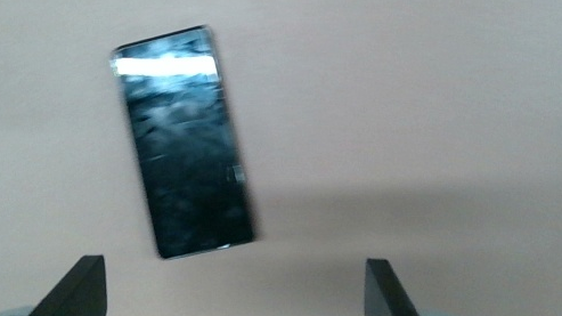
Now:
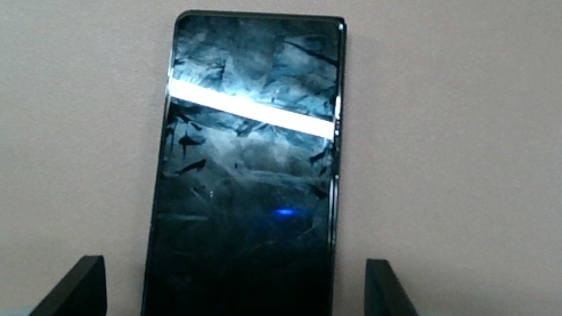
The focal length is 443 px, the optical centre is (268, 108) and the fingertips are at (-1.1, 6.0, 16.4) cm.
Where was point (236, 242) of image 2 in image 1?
[183, 163]
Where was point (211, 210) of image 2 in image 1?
[166, 150]
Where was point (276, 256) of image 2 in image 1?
[207, 162]
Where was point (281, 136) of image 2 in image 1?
[189, 101]
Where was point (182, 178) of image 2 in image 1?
[146, 139]
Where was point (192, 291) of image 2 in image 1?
[170, 193]
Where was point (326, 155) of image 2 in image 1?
[215, 104]
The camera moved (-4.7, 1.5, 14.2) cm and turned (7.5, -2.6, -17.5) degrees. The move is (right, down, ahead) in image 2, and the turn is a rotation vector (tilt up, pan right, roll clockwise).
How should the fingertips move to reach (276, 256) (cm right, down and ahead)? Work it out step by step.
Match in image 1: (207, 162)
Lens distortion: small
With the camera's turn undone = (207, 162) rotated by (-7.5, 2.6, 17.5) degrees = (203, 202)
Shift in x = 203 − 276 = -73 px
Pixels from centre = 203 − 268 = -65 px
Depth = (focal length × move right − pixels from centre × move ahead) ÷ shift = (443 × (-4.7) − (-65) × 14.2) ÷ (-73) = (-2082.1 − (-923)) ÷ (-73) = -1159.1 ÷ (-73) = 15.9 cm
Right of the camera = (x − centre x) × depth ÷ focal length = (276 − 268) × 15.9 ÷ 443 = 0.3 cm
Down from the camera = (y − centre y) × depth ÷ focal length = (256 − 108) × 15.9 ÷ 443 = 5.3 cm
Offset = (right, down, depth) − fingertips = (0.3, 5.3, 15.9) − (-1.1, 6.0, 16.4) = (1.4, -0.7, -0.5) cm
Would the fingertips close on that exact spot? yes
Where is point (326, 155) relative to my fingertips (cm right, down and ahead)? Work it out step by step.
Match in image 1: (215, 104)
Lens distortion: small
With the camera's turn undone = (215, 104) rotated by (-7.5, 2.6, 17.5) degrees = (230, 148)
Shift in x = 230 − 326 = -96 px
Pixels from centre = 230 − 268 = -38 px
Depth = (focal length × move right − pixels from centre × move ahead) ÷ shift = (443 × (-4.7) − (-38) × 14.2) ÷ (-96) = (-2082.1 − (-539.6)) ÷ (-96) = -1542.5 ÷ (-96) = 16.1 cm
Right of the camera = (x − centre x) × depth ÷ focal length = (326 − 268) × 16.1 ÷ 443 = 2.1 cm
Down from the camera = (y − centre y) × depth ÷ focal length = (155 − 108) × 16.1 ÷ 443 = 1.7 cm
Offset = (right, down, depth) − fingertips = (2.1, 1.7, 16.1) − (-1.1, 6.0, 16.4) = (3.2, -4.3, -0.3) cm
Would the fingertips close on that exact spot? no
